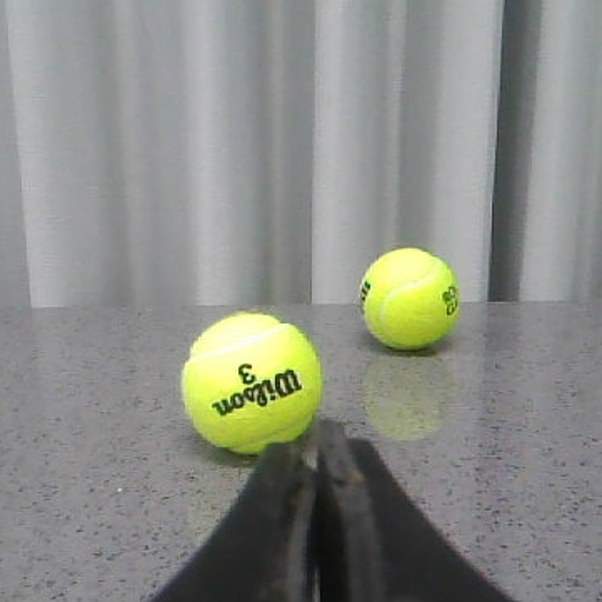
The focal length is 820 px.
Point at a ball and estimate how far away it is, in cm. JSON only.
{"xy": [250, 371], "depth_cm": 37.2}
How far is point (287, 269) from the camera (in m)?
0.698
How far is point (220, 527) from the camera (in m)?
0.093
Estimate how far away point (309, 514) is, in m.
0.107
